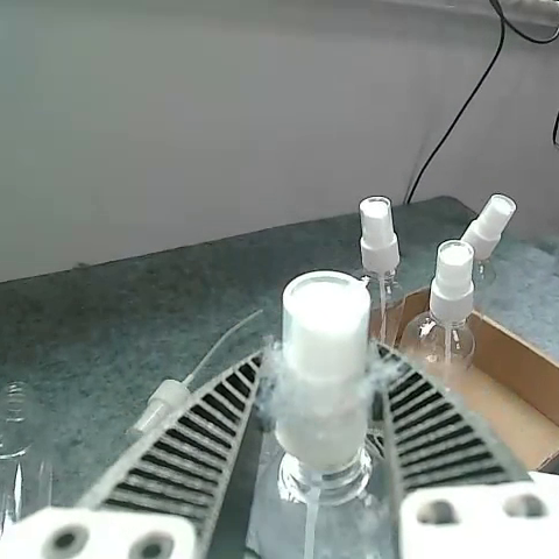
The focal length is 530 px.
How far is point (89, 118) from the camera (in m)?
0.412
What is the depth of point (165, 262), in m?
0.494
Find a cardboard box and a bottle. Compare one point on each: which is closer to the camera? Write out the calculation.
Cardboard box: pixel (540, 407), depth ≈ 39.3 cm
Bottle: pixel (380, 250), depth ≈ 31.3 cm
Compare the depths: 31.3 < 39.3
Closer to the camera: bottle
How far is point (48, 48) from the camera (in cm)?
37.3
